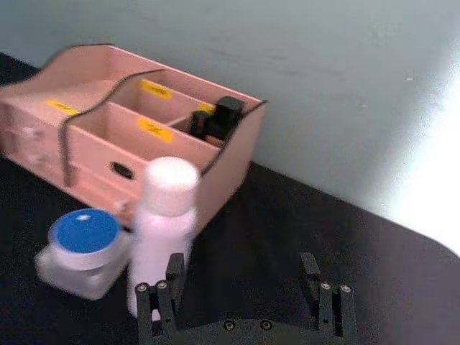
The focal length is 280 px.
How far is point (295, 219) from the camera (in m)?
0.404
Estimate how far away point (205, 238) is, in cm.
33.8
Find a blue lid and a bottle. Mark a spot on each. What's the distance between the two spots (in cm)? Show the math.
Blue lid: at (87, 230), depth ≈ 24.1 cm
Bottle: at (165, 215), depth ≈ 18.3 cm
Difference in the image plane ≈ 8.3 cm
Depth difference = 24.1 - 18.3 = 5.8 cm
Distance = √(difference in the image plane² + depth difference²) = √(8.3² + 5.8²) = 10.1 cm
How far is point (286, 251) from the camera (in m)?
0.349
